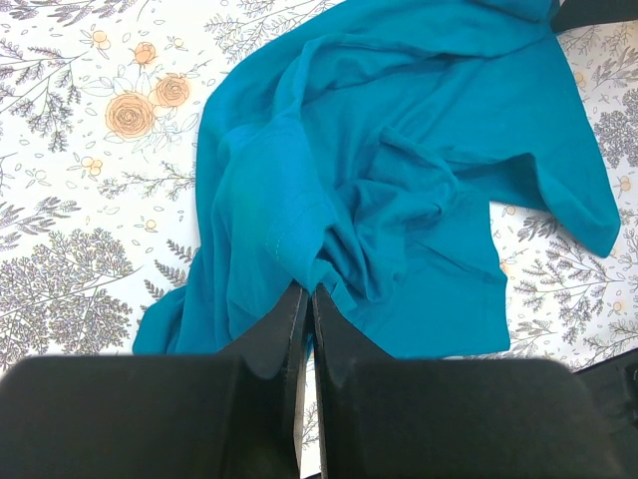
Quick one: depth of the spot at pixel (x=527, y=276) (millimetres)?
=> ~372mm
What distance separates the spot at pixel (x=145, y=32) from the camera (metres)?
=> ~0.330m
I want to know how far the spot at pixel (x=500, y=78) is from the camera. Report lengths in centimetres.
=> ~37.7cm
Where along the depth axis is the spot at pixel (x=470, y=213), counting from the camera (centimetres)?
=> ~36.1cm
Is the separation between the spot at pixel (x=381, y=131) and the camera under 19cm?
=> no
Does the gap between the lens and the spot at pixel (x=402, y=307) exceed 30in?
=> no
